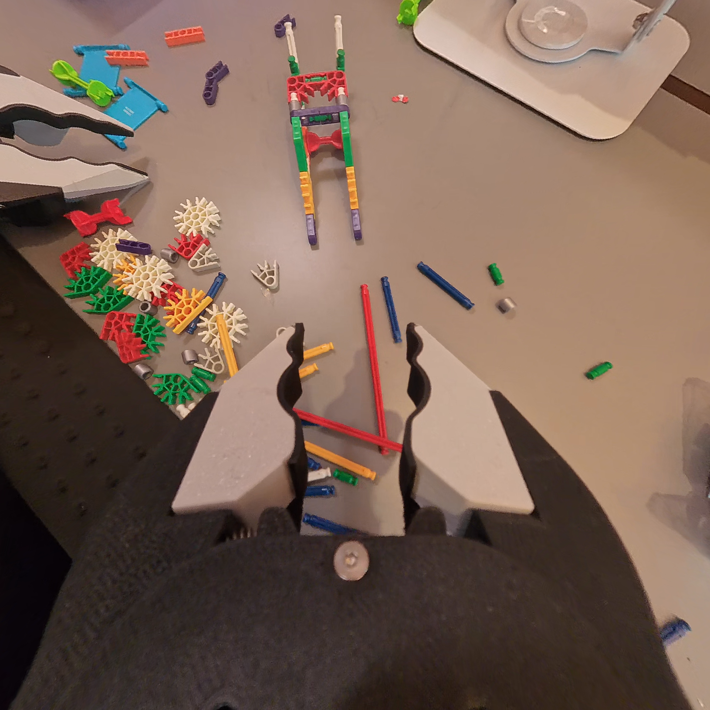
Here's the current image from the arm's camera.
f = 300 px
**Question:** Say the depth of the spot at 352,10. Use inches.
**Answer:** About 12.1 inches from the camera.

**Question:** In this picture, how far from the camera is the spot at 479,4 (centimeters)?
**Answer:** Around 29.8 centimeters.

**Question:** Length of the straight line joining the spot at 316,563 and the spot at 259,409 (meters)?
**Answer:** I get 0.045 meters.

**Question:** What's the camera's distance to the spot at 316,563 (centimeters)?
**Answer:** 4.9 centimeters, roughly.

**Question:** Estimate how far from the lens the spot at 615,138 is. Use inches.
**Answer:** About 10.5 inches.

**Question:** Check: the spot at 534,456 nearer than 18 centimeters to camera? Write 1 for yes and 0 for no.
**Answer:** 1

